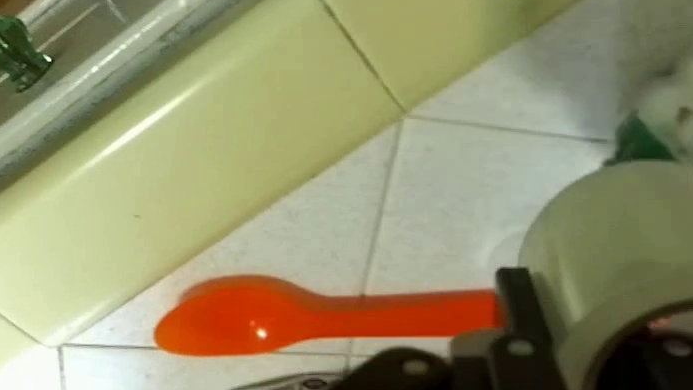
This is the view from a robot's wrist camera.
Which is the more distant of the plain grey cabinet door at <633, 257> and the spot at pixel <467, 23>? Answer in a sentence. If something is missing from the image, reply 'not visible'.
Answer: not visible
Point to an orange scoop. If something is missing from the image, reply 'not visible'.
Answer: <245, 314>
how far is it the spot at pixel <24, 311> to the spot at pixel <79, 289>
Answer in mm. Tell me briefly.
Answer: About 21 mm, straight-line.
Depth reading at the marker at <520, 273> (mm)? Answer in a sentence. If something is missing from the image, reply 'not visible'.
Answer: not visible
